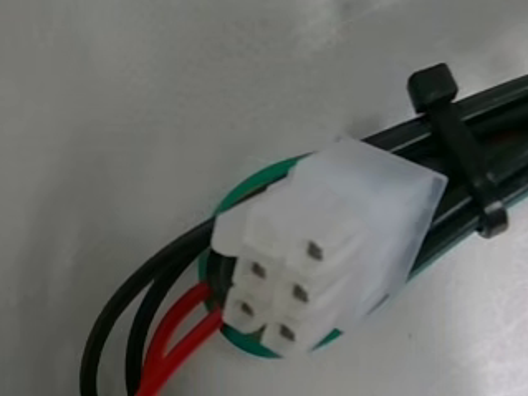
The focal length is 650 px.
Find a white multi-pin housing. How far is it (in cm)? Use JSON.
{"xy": [343, 231], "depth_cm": 5.3}
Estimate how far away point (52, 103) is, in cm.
8.2
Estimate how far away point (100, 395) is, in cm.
9.5
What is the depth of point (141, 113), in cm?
8.3
